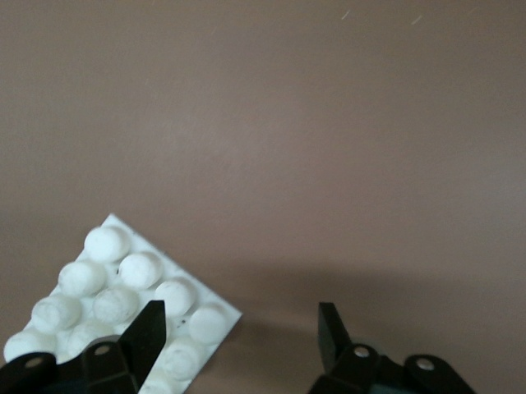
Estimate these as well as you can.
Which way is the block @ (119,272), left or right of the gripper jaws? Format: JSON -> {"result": "left"}
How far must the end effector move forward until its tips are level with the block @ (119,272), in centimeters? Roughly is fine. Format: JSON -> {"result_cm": 8}
